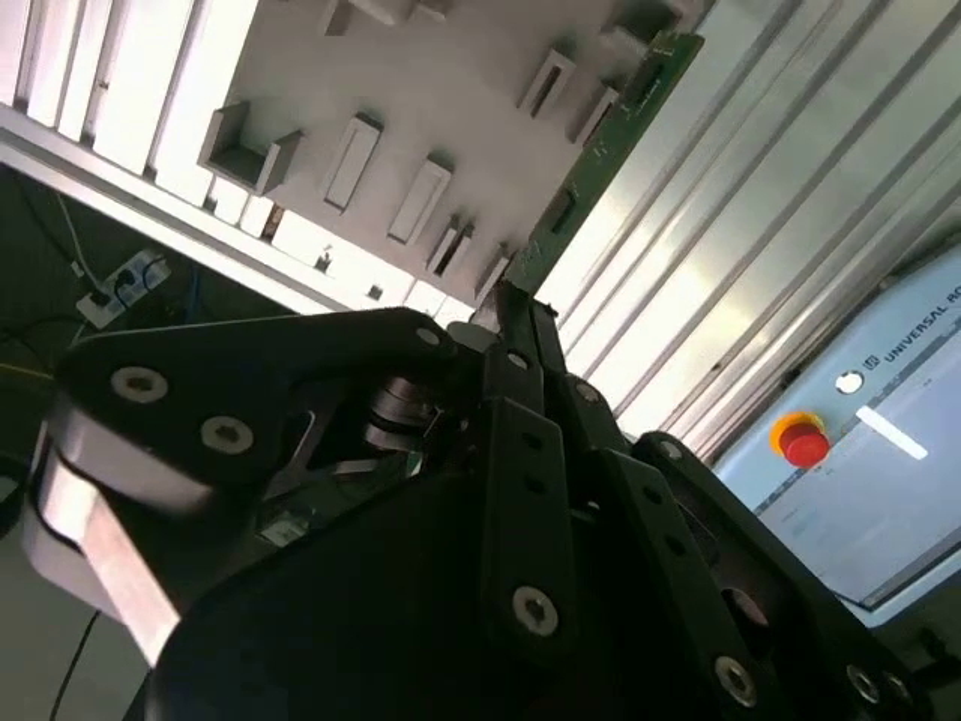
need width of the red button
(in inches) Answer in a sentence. The physical width of the red button comes out to 1.2 inches.
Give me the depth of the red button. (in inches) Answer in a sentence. The camera depth at the red button is 15.5 inches.
